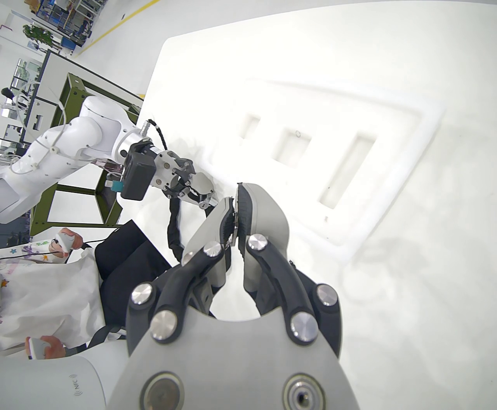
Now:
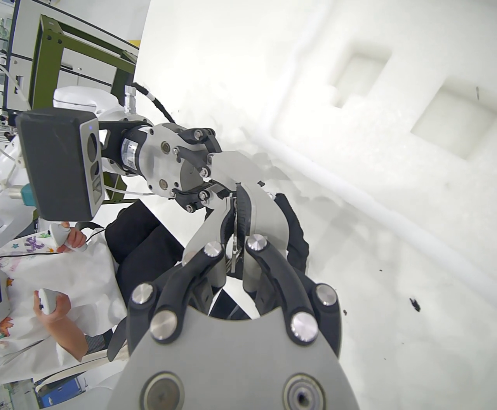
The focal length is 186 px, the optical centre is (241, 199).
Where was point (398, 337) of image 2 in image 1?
hidden
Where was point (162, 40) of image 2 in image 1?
[158, 103]
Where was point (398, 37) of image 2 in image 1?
[267, 110]
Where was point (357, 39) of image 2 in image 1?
[250, 111]
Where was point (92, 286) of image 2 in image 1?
[77, 296]
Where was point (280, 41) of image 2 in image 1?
[223, 110]
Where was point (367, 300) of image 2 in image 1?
hidden
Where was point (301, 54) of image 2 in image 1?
[226, 119]
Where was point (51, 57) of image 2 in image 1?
[74, 108]
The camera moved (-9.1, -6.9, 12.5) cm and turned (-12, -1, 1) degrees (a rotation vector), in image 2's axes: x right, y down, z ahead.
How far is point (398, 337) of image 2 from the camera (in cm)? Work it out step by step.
Match in image 1: hidden, so can't triangulate
Depth by eye ≈ 19.0 cm
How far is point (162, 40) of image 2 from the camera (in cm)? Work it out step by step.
Match in image 1: (158, 103)
Lens distortion: too large to triangulate
Depth by eye ≈ 38.2 cm
